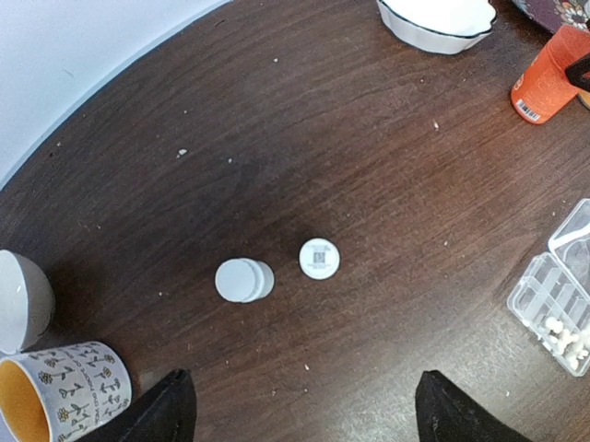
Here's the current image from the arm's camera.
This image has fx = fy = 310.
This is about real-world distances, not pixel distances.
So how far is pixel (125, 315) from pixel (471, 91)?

Around 42.5 centimetres.

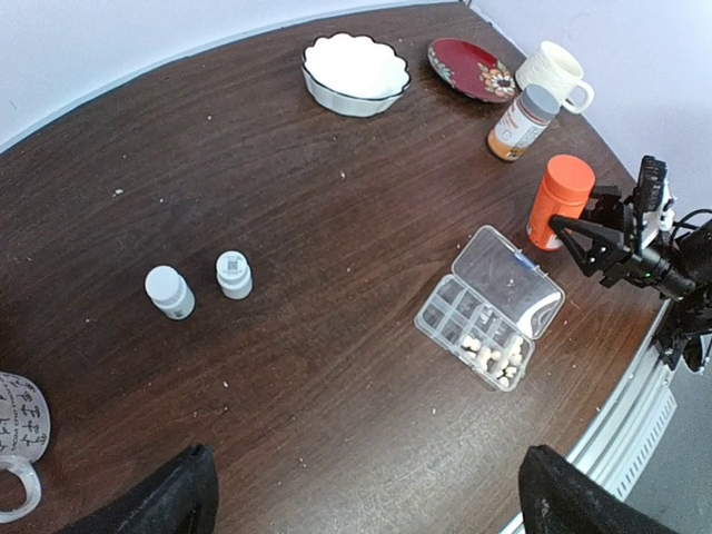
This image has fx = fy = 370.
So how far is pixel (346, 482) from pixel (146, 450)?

Around 18.2 centimetres.

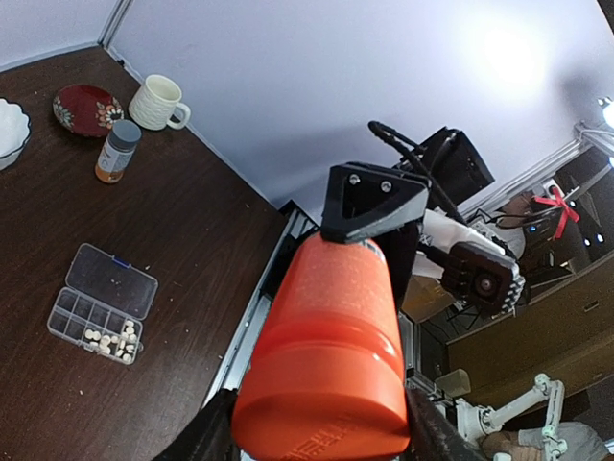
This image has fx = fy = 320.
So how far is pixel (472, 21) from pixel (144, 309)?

Around 80.5 centimetres.

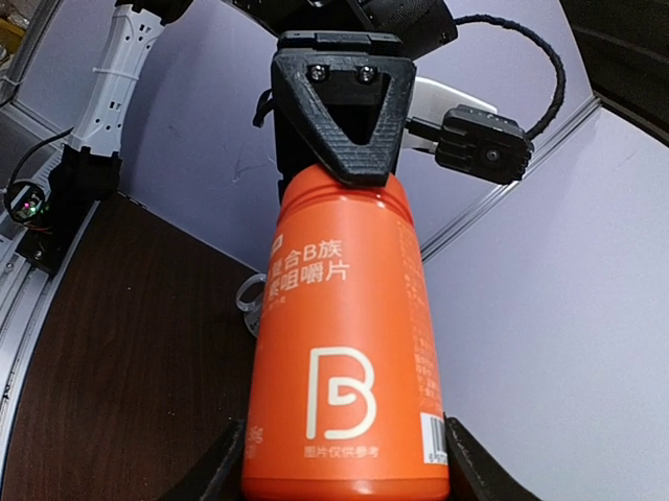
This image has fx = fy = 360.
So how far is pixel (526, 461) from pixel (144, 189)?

Around 93.4 centimetres.

